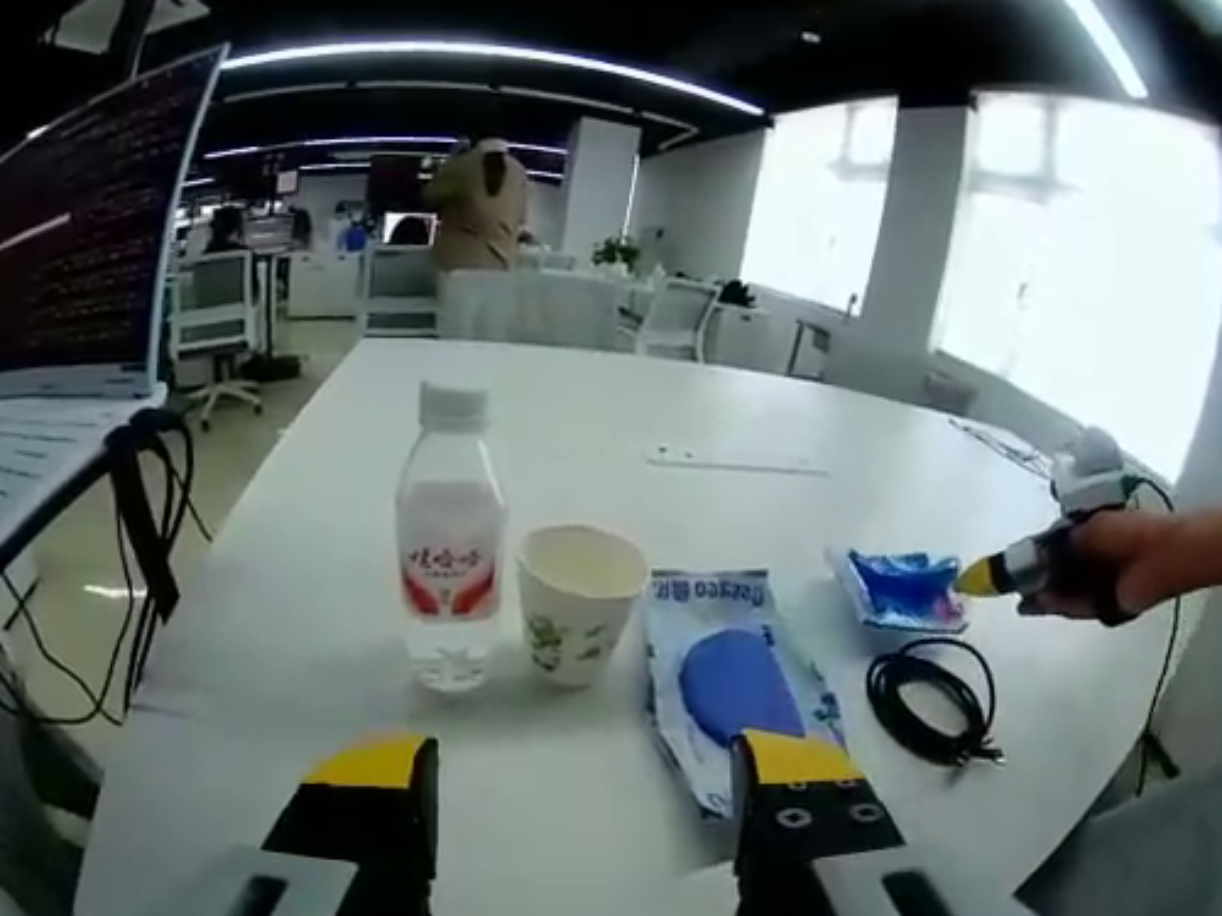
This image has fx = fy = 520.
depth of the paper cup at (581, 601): 25.9 cm.
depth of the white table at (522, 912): 17.8 cm.
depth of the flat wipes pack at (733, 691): 30.2 cm.
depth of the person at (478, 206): 198.4 cm.
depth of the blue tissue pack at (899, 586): 36.3 cm.
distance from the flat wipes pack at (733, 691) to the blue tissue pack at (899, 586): 18.2 cm.
